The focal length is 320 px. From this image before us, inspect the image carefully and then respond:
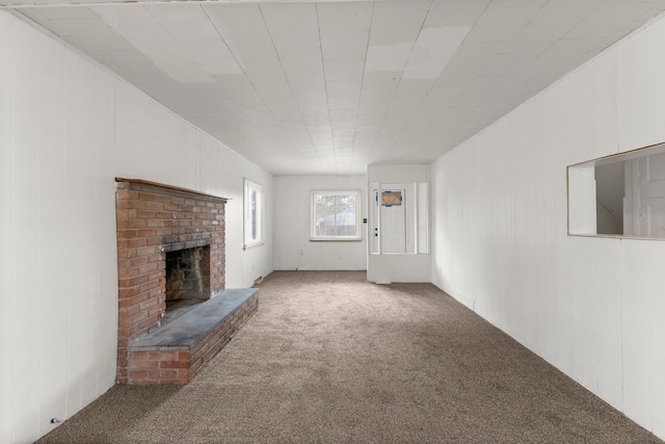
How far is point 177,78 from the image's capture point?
2.60 meters

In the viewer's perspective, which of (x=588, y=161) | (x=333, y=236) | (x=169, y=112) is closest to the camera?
(x=588, y=161)

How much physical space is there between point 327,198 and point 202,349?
604cm

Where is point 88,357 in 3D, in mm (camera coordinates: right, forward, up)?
(-1687, 2223, -935)

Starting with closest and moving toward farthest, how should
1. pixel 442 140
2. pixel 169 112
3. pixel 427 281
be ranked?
pixel 169 112
pixel 442 140
pixel 427 281

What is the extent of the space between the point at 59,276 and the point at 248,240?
4.39 m

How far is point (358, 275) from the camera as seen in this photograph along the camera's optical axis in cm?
761

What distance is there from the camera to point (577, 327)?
2.50 metres

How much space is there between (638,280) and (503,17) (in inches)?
70.3

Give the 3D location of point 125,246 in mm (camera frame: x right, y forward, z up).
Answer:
(-1613, 2498, -194)

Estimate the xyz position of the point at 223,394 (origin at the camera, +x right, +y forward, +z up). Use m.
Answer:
(-0.78, 2.32, -1.25)

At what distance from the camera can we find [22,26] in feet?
5.90

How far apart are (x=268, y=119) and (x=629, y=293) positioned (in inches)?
136

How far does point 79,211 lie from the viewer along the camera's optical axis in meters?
2.16

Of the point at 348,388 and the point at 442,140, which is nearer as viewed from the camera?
the point at 348,388

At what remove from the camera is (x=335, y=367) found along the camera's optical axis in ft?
9.00

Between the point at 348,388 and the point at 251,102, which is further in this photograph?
the point at 251,102

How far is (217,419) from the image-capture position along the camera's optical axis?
2033 mm

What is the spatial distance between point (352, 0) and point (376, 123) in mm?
2174

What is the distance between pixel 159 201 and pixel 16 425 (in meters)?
1.72

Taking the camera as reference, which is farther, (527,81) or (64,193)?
(527,81)

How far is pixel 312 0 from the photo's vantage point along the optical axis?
64.1 inches

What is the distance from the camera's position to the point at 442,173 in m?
5.77
